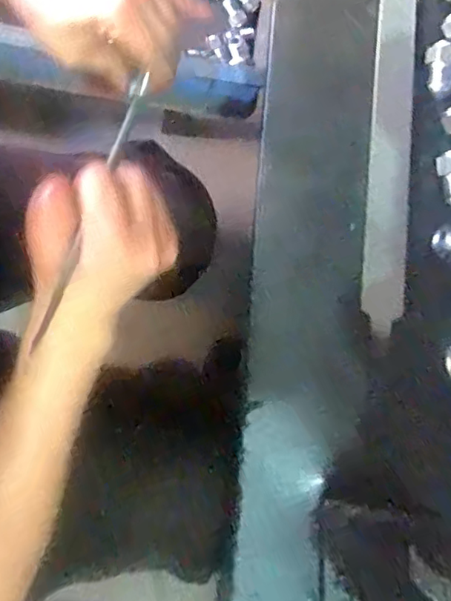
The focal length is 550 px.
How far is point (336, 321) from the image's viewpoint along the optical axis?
1.187 feet

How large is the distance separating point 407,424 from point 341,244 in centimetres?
10.4

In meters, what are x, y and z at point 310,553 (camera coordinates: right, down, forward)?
(0.042, 0.129, 0.370)

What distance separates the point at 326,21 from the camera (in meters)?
0.353

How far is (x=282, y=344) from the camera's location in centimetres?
36.0

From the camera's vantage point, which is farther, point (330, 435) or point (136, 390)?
point (136, 390)

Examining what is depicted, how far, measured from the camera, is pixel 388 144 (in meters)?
0.362

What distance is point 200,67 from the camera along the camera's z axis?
419 millimetres

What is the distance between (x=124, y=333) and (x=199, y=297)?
12.7cm

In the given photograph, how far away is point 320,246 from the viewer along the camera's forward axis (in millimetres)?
362

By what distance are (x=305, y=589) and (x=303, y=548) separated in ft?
0.062

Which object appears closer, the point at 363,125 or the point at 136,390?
the point at 363,125

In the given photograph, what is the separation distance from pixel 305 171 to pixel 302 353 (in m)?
0.110

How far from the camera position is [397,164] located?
36.5 centimetres

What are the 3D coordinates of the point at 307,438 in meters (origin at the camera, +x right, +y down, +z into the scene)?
(0.043, 0.071, 0.365)

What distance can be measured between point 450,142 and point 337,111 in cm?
7.0

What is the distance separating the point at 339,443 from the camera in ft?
1.205

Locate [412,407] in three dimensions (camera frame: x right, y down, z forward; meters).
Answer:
(0.103, 0.052, 0.368)

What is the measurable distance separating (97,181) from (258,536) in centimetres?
22.4

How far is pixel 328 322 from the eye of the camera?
1.187ft
